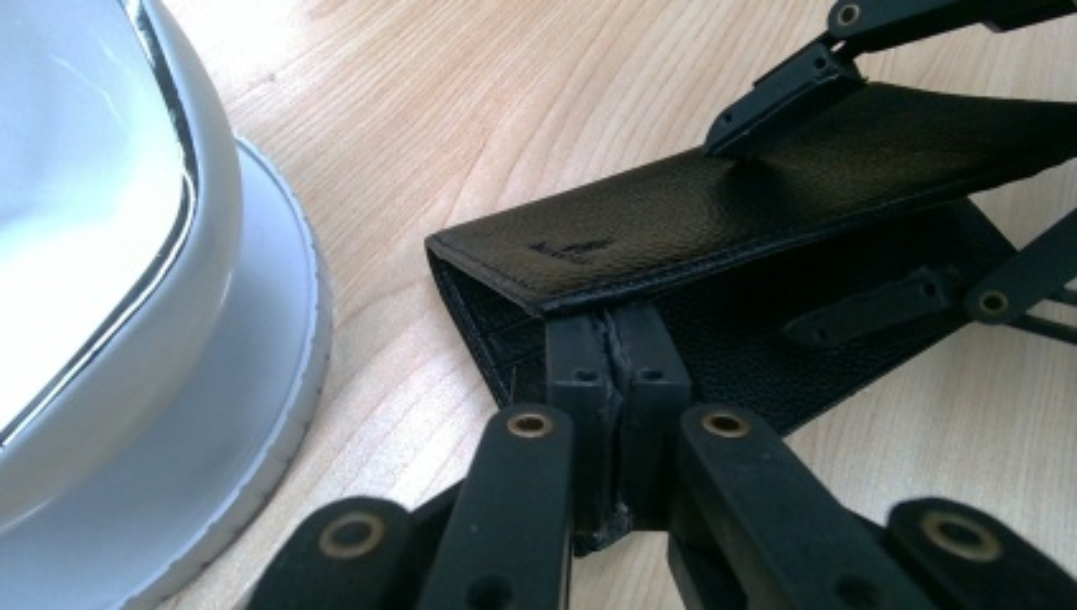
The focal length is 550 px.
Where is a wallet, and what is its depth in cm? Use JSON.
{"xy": [768, 240], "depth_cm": 9.9}
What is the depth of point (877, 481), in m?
0.165
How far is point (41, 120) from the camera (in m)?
0.146
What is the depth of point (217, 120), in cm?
11.1
